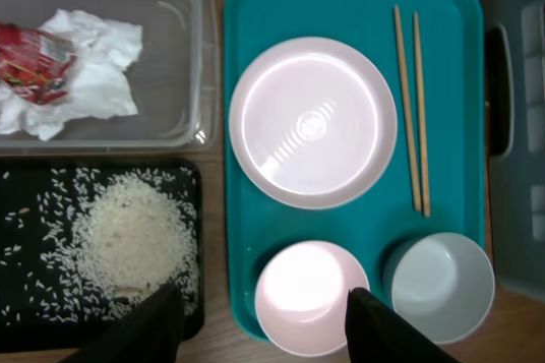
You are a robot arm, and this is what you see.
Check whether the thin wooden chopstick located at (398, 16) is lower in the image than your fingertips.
No.
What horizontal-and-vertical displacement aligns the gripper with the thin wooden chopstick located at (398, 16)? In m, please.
That's 0.154 m to the right and 0.079 m up.
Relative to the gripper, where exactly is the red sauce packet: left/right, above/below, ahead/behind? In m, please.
Travel 0.220 m to the left, 0.045 m up and 0.252 m forward.
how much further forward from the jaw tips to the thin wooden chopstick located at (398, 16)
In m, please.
About 0.360 m, forward only.
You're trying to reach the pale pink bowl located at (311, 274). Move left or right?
Going by the photo, right.
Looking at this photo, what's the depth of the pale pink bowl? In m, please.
0.376 m from the camera.
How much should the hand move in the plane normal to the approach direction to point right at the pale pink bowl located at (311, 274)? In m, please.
To center the pale pink bowl located at (311, 274) on the tool axis, the gripper moves 0.052 m to the right and 0.185 m down.
